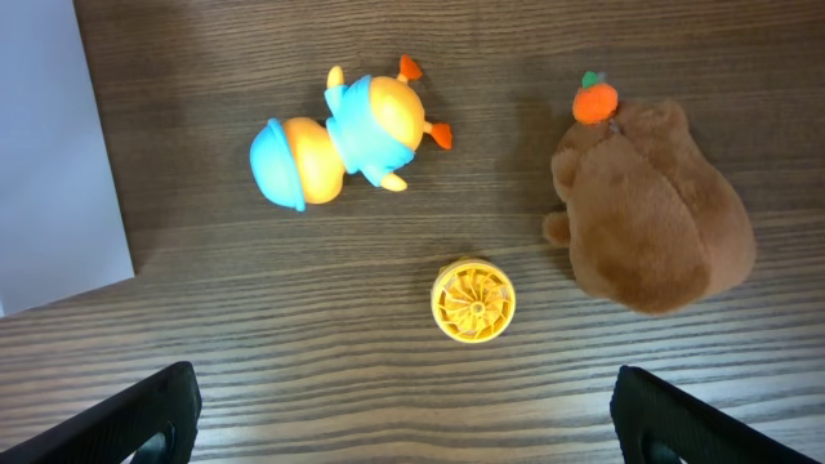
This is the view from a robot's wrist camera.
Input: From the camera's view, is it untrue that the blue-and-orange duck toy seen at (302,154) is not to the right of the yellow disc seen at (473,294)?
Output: No.
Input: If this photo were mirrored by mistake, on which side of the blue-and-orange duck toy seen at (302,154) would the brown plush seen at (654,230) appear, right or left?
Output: Left.
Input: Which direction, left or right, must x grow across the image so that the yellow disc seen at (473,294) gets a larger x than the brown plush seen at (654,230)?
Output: Left.
